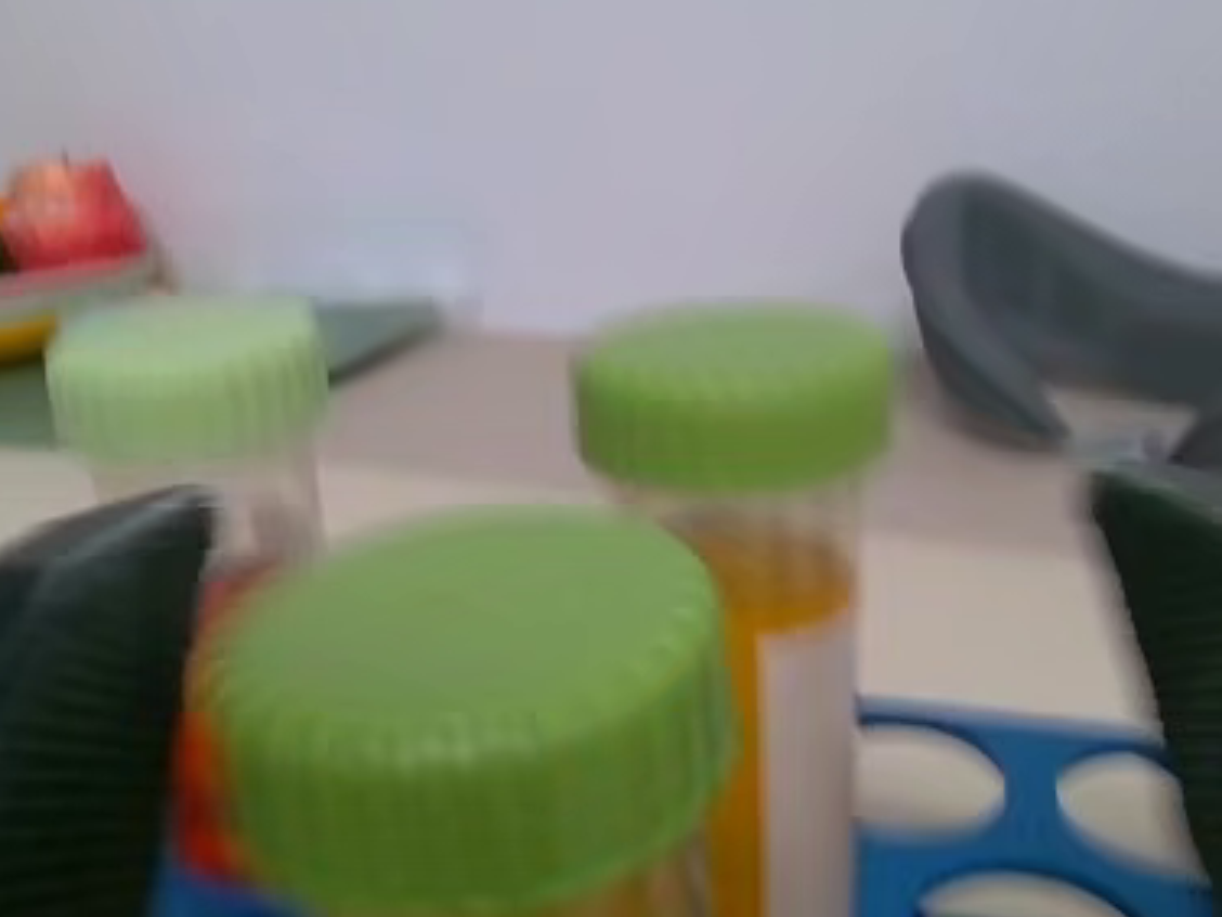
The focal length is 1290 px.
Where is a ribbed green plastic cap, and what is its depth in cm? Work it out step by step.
Position in the image: (476, 713)
Edge pixels: (225, 749), (721, 685)
Apparent size = √((721 - 225)² + (749 - 685)²) = 500 px
Physical size ≈ 3.4 cm
Distance from the camera = focal length · physical size / apparent size = 1290 · 3.4 / 500 = 8.8 cm
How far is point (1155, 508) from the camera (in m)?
0.090
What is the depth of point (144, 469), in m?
0.161
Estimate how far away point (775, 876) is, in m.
0.157
